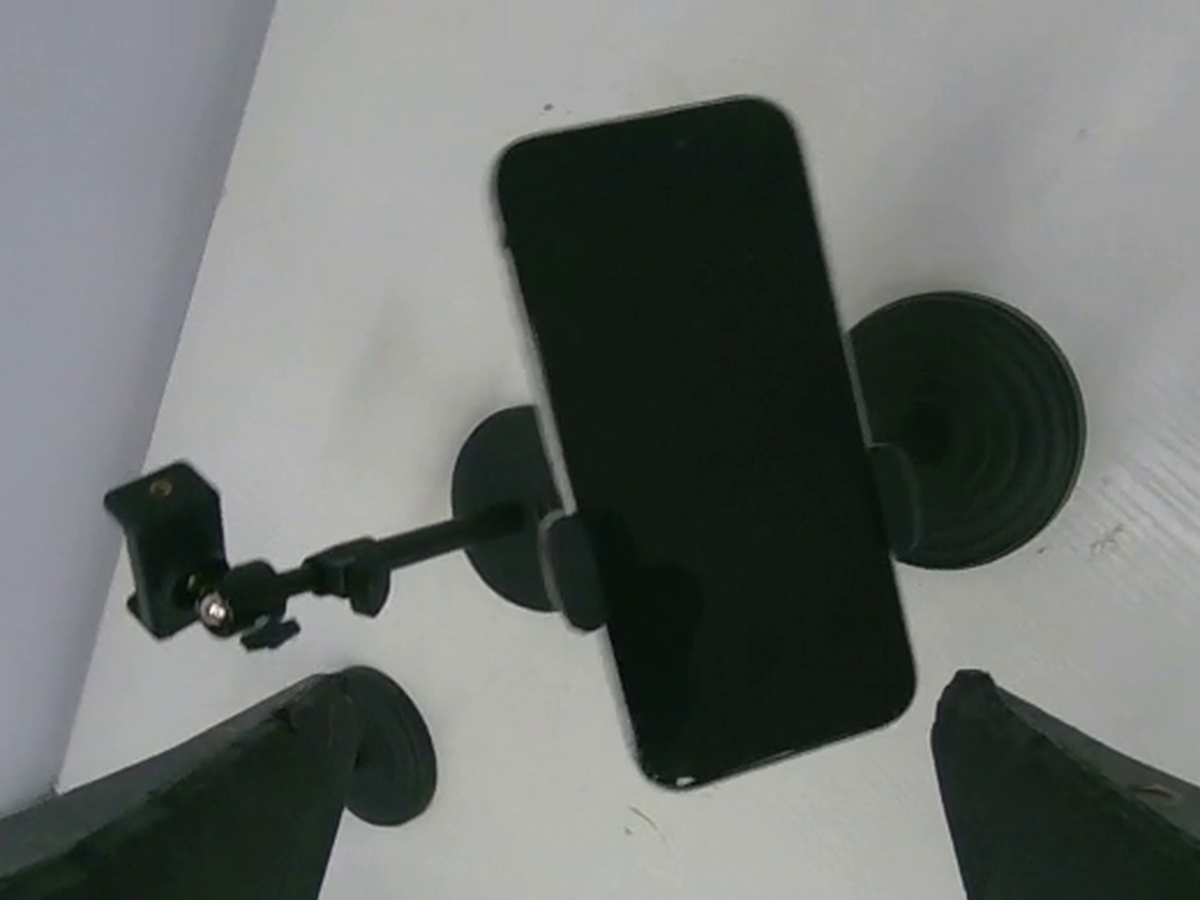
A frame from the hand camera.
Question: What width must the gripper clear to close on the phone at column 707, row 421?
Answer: 6.9 cm

